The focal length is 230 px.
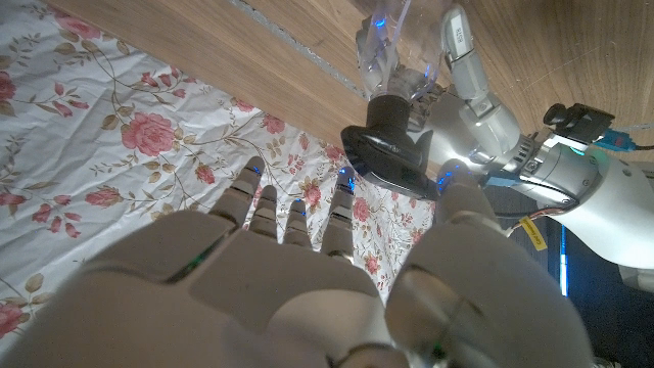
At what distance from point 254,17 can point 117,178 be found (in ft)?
1.187

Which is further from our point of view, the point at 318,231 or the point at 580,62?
the point at 318,231

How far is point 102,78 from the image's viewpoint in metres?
0.410

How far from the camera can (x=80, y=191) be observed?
0.387 meters

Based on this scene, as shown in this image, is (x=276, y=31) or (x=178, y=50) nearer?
(x=276, y=31)

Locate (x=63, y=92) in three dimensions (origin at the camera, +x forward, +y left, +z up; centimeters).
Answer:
(38.0, 44.3, 15.3)

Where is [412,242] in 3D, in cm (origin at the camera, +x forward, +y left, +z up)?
(93.7, -33.4, -19.2)

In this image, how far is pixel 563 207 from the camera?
0.226 m

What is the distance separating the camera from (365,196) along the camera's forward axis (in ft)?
2.562

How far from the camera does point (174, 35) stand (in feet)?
1.262

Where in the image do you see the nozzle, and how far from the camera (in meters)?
[391,153], 0.157 meters

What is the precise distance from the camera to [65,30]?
382mm

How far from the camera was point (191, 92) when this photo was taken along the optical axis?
1.621ft

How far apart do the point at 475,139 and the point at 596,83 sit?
0.290 meters

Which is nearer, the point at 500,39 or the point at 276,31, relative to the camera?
the point at 500,39

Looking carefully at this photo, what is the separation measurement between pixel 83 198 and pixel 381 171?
0.511 m

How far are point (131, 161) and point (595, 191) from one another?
0.657 m

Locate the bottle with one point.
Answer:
[402,46]

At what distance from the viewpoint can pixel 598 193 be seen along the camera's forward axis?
206mm
